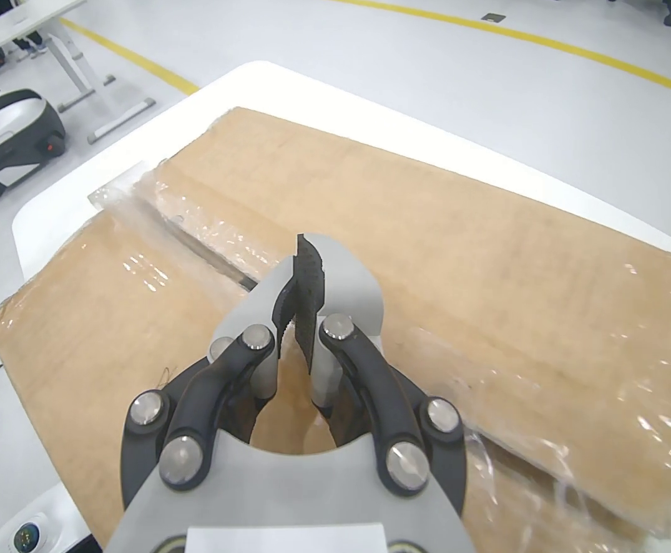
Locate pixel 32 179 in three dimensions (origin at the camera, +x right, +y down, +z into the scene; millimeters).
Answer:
(-1768, -562, 1463)

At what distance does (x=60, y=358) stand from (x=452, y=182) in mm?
234

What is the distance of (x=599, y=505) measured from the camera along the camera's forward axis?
0.095 m

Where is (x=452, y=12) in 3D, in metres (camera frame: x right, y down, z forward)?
(0.767, -1.707, 1.847)

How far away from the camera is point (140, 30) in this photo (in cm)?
230.6

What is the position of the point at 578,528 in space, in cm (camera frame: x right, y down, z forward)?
(7.4, 7.6, 9.3)

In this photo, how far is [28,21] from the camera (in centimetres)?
107.7

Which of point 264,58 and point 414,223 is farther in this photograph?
point 264,58

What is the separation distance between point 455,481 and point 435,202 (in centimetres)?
13.4

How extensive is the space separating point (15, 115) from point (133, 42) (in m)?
1.519

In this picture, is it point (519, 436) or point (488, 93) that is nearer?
point (519, 436)

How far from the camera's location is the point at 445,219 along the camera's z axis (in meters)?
0.159

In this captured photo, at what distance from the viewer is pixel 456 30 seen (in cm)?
173.2

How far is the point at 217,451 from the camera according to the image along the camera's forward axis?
59mm

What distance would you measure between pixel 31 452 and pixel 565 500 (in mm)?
1350

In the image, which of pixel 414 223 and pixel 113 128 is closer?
pixel 414 223

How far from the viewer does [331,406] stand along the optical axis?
0.315 ft

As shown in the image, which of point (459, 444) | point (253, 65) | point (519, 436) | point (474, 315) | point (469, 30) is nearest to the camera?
point (459, 444)

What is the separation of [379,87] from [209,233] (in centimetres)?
169.1

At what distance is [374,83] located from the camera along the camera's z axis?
5.073ft

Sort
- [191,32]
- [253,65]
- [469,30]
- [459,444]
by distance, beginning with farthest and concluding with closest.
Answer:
[191,32], [469,30], [253,65], [459,444]

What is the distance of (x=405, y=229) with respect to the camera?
158 mm

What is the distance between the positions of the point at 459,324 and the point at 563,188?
0.341 meters
